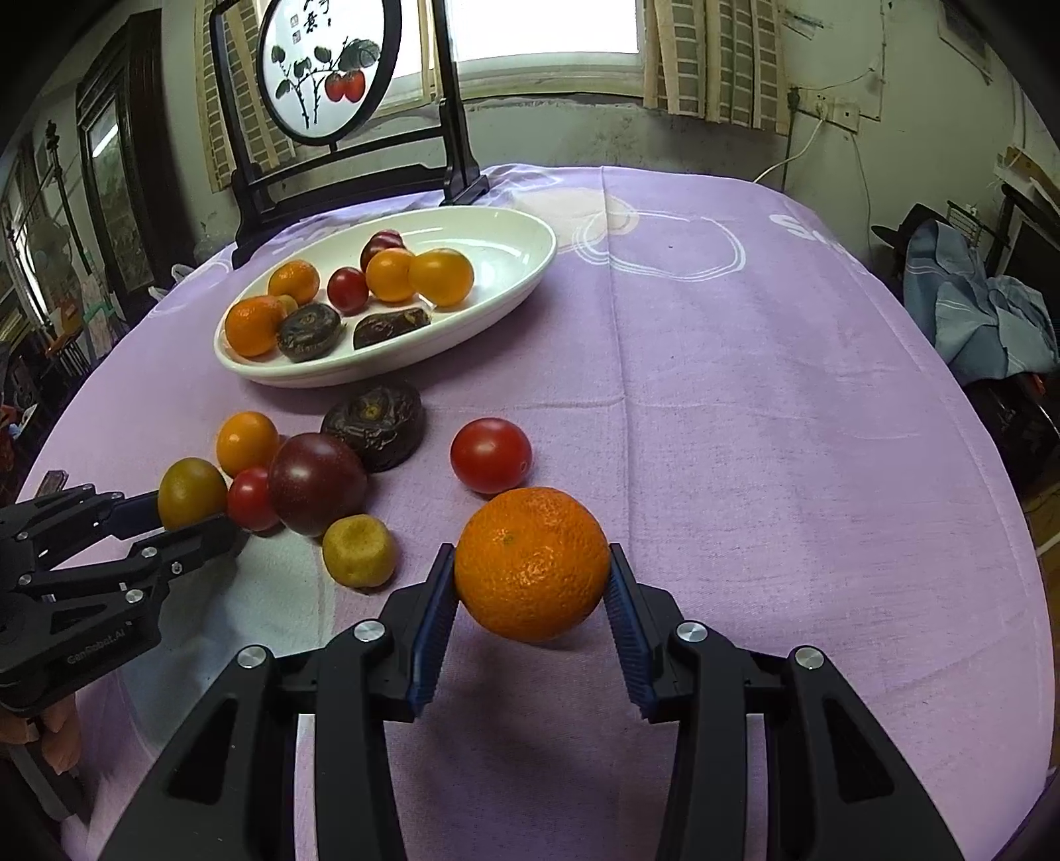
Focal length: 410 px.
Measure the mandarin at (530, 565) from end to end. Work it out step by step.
Actual size ≈ 4.1 cm
Edges: (471, 616), (591, 514)
Size in the image = sqrt((591 - 471)^2 + (616 - 514)^2) = 157 px
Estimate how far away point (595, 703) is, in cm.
10.7
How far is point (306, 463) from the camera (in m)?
0.133
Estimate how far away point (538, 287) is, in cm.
26.2
